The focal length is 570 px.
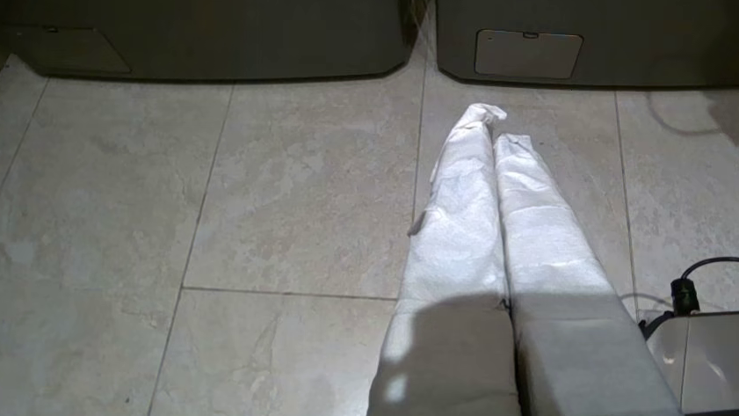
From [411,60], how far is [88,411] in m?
0.784

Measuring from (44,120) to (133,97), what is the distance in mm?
167

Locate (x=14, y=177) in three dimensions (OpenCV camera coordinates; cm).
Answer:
(-63.0, -5.7, 110.9)

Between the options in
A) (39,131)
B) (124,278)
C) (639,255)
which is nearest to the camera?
(639,255)

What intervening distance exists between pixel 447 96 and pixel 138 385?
0.691 m

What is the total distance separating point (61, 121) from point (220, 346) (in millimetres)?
552

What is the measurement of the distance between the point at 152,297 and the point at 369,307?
1.157 feet

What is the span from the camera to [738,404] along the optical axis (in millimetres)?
540

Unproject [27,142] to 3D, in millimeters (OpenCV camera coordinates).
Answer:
(-624, -124, 1134)

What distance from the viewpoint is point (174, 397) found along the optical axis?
2.993 ft

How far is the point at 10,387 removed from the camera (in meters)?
0.961

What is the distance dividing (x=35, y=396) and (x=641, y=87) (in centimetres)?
111.7

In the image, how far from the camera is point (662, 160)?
934mm

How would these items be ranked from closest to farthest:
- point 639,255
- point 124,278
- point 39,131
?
point 639,255
point 124,278
point 39,131

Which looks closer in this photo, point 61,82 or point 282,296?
point 282,296

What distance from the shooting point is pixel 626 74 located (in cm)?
94.9

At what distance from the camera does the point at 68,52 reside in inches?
41.80

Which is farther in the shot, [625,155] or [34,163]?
[34,163]

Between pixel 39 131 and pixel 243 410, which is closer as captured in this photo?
pixel 243 410

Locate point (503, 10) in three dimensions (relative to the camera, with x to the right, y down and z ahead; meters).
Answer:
(0.206, -0.300, 0.848)

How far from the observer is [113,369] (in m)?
0.943

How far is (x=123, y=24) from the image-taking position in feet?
3.188

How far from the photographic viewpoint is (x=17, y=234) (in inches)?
41.88
